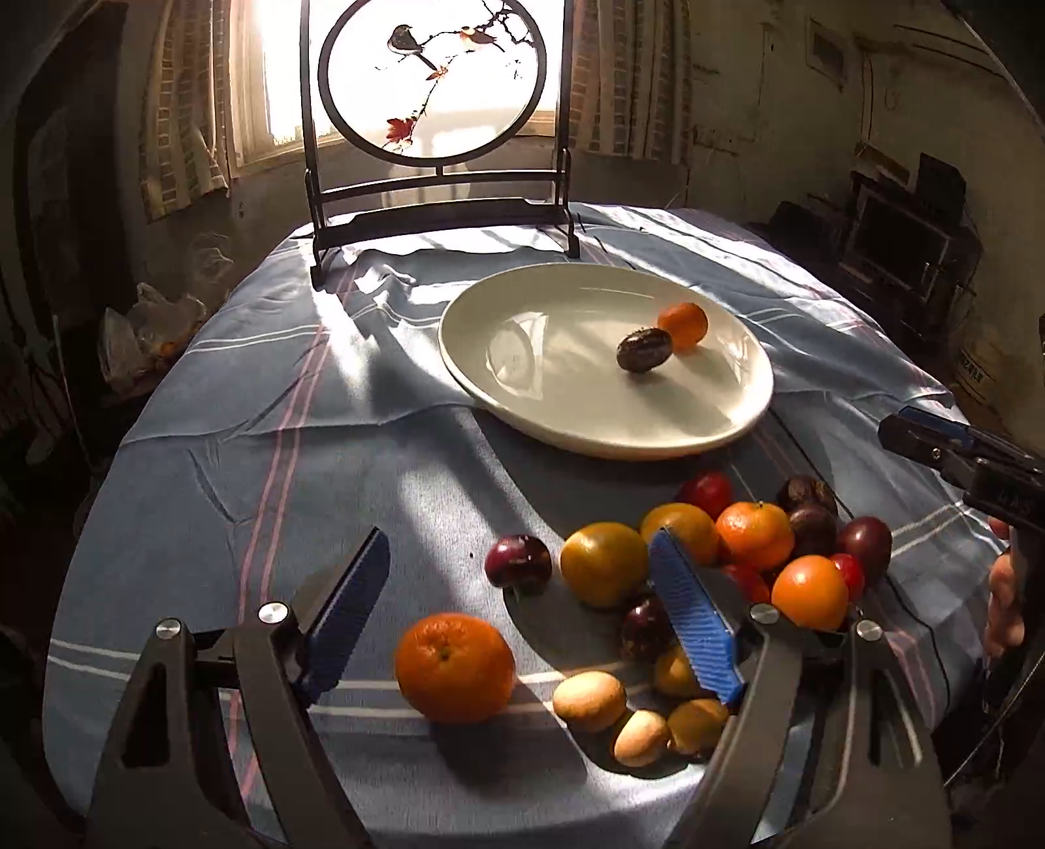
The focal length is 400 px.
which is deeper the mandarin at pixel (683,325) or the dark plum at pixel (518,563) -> The mandarin
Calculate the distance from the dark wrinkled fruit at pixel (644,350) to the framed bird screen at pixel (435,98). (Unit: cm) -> Approx. 42.9 centimeters
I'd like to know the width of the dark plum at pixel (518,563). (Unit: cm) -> Approx. 2.9 centimeters
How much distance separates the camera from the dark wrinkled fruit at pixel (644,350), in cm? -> Approx. 26.9 centimeters
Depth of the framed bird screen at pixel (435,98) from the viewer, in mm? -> Approx. 377 millimeters
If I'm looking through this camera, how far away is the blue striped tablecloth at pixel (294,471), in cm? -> Approx. 22.2 centimeters
